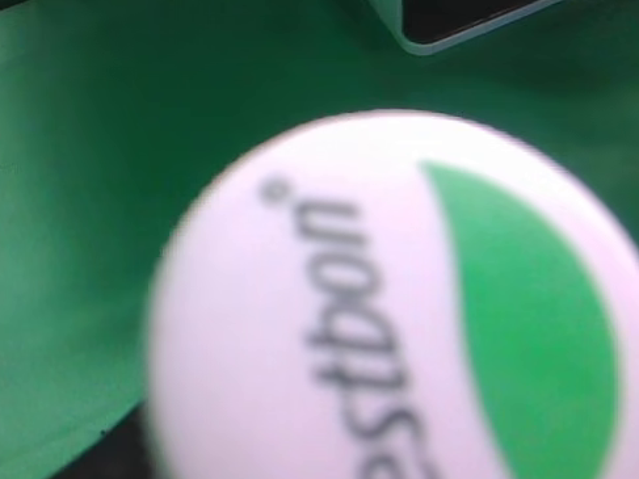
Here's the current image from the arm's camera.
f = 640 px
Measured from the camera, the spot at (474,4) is 48.6 centimetres away.
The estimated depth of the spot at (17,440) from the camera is 40.9 centimetres.
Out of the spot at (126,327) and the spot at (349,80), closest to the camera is the spot at (126,327).
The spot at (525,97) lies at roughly 48.3 centimetres from the camera.
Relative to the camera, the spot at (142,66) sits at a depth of 53.5 centimetres.
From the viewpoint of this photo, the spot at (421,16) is 48.0 centimetres away.
